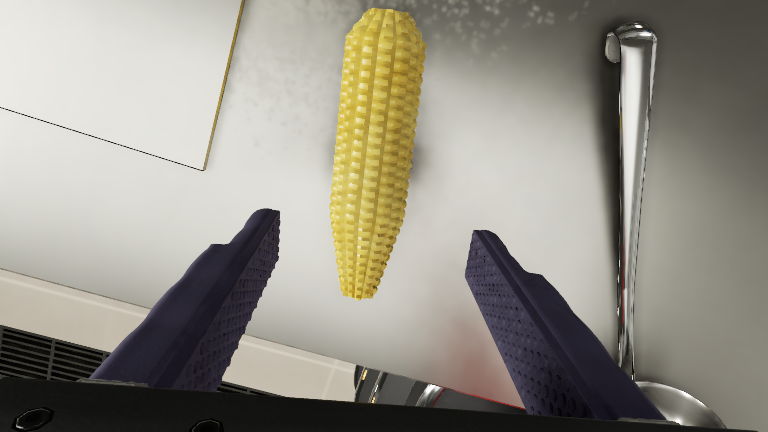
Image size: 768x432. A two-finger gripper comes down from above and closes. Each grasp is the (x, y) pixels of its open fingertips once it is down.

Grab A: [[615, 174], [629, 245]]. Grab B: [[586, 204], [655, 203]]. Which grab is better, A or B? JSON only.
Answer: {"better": "B", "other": "too_narrow"}

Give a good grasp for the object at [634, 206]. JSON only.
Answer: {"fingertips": [[597, 228], [648, 218]]}

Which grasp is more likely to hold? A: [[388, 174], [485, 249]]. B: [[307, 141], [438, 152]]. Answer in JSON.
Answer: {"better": "B", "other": "finger_hits_object"}

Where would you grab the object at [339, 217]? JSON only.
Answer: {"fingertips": [[316, 156], [426, 168]]}

